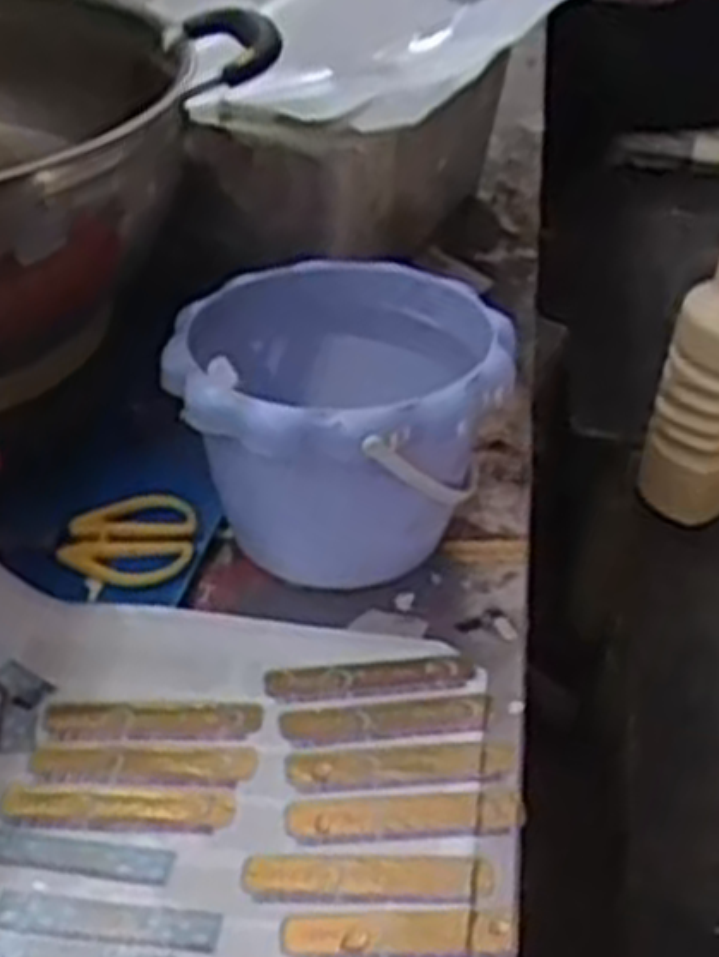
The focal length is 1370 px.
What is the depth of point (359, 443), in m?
0.59
